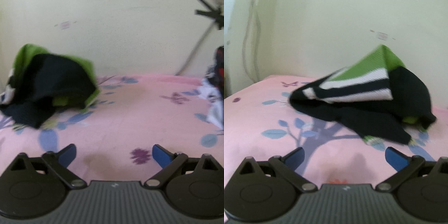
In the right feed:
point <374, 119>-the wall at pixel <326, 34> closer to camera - point <374, 119>
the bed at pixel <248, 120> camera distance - 20.9 centimeters
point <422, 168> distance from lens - 7.3 centimeters
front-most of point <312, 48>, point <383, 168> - point <383, 168>
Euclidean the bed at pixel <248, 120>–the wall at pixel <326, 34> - 35.0 centimeters
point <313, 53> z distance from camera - 41.5 centimeters
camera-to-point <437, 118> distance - 33.8 centimeters
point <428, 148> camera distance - 20.3 centimeters
